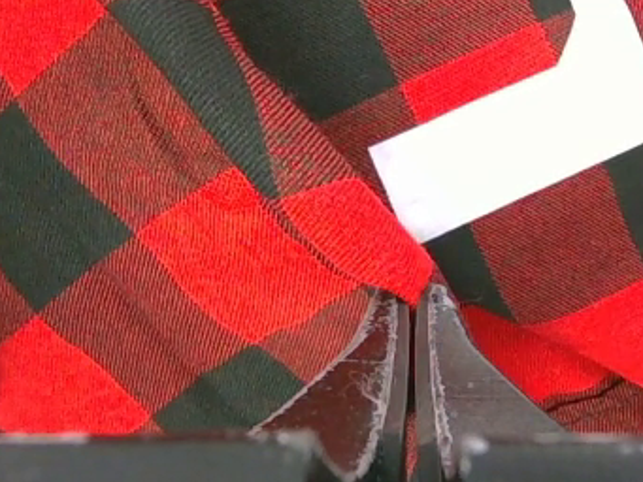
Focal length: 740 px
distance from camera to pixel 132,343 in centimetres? Relative to the camera, pixel 132,343 sits at a depth of 19.7 centimeters.
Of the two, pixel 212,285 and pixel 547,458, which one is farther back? Comparing how far pixel 212,285 and pixel 547,458 are from the camera, the farther is pixel 212,285.
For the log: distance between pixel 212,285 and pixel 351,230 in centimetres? The distance from pixel 212,285 to pixel 351,230 is 5.1 centimeters.
